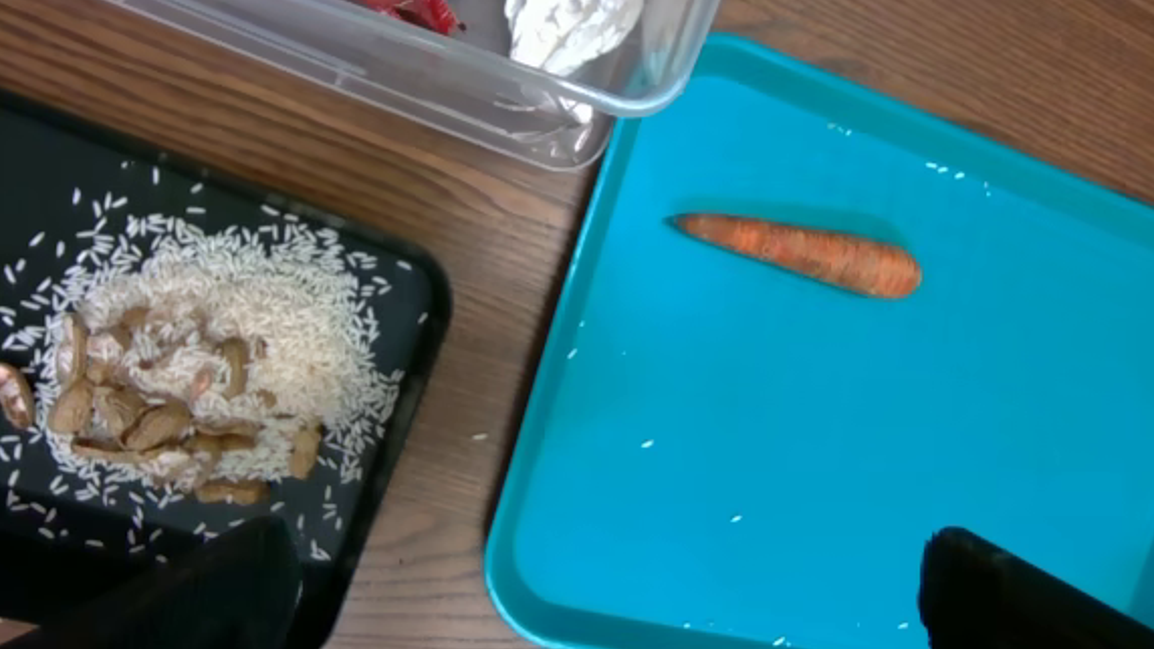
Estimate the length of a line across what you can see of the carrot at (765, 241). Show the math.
Actual size ≈ 12.5 cm
Opposite edges: (672, 218), (919, 280)
Size in pixels = sqrt((919 - 672)^2 + (280 - 218)^2) = 255 px
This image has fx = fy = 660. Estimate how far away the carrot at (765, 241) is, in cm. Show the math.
Distance = focal length * actual size / size in pixels = 660 * 12.5 / 255 = 32.4 cm
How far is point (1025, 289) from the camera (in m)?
0.36
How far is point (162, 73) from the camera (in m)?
0.27
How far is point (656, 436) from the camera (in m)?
0.33
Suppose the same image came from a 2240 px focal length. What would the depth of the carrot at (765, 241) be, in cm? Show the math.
Distance = focal length * actual size / size in pixels = 2240 * 12.5 / 255 = 109.8 cm
